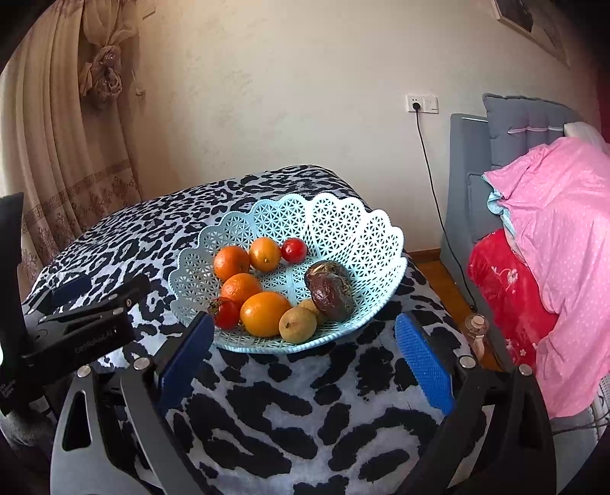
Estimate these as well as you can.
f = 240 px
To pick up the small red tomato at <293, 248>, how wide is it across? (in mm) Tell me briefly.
Maybe 29 mm.

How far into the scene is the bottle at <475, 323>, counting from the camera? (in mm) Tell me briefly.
Around 659 mm.

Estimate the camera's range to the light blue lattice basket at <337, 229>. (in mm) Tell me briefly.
272 mm from the camera.

